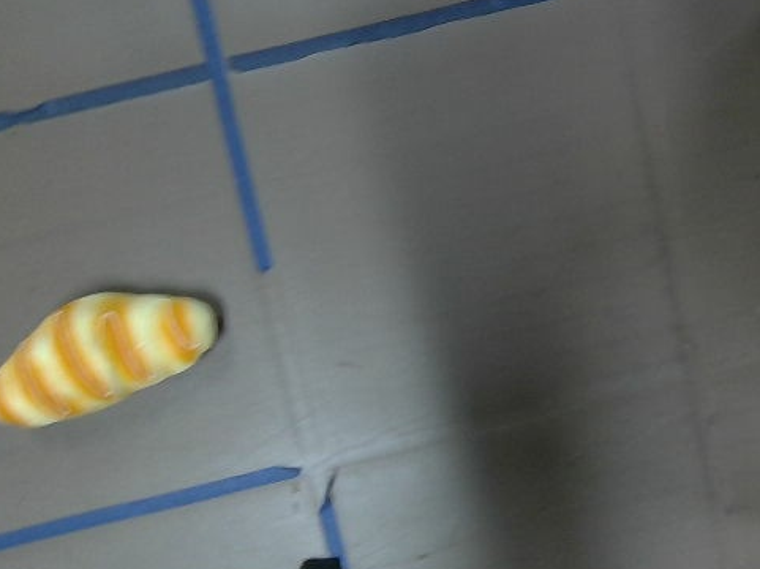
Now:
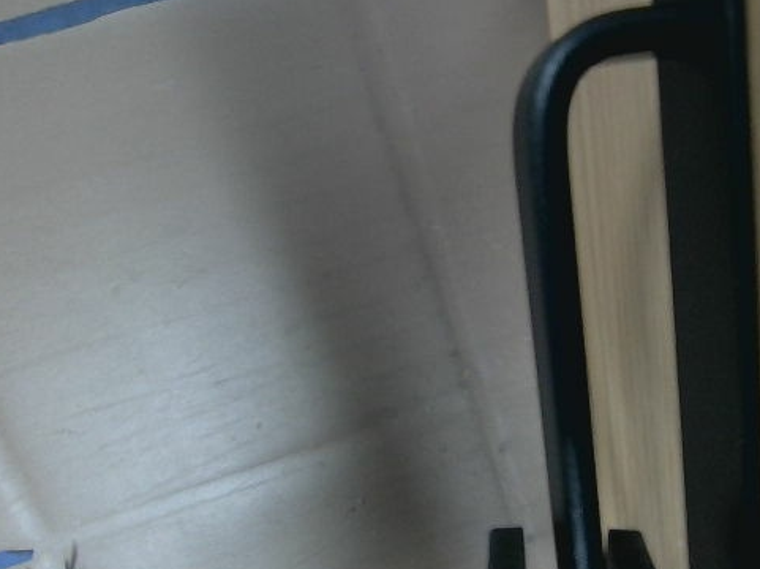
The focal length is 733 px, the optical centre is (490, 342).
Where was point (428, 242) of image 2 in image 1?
[664, 225]
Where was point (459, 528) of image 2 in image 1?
[665, 494]
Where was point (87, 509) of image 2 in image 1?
[350, 436]
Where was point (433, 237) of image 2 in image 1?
[669, 222]
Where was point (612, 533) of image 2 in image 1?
on the gripper
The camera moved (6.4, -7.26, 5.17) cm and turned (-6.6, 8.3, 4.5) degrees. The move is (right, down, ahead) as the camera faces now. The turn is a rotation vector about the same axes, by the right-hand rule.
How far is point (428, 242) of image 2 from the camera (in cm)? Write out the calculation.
In image 1: (664, 225)
Lens distortion: small
Without the rotation = (664, 225) rotated by (6.6, -8.3, -4.5) degrees = (545, 131)
Parallax in x = 545 - 428 = 117 px
Pixels from centre = 545 - 490 = 55 px
Depth = (focal length * move right - pixels from centre * move ahead) / parallax = (733 * 6.4 - 55 * 5.17) / 117 = (4691.2 - 284.35) / 117 = 4406.85 / 117 = 37.7 cm
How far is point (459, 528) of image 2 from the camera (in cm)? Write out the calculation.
In image 1: (665, 494)
Lens distortion: small
Without the rotation = (665, 494) rotated by (6.6, -8.3, -4.5) degrees = (562, 396)
Parallax in y = 396 - 528 = -132 px
Pixels from centre = 396 - 342 = 54 px
Depth = (focal length * move down - pixels from centre * move ahead) / parallax = (733 * (-7.26) - 54 * 5.17) / (-132) = (-5321.58 - 279.18) / (-132) = -5600.76 / (-132) = 42.4 cm
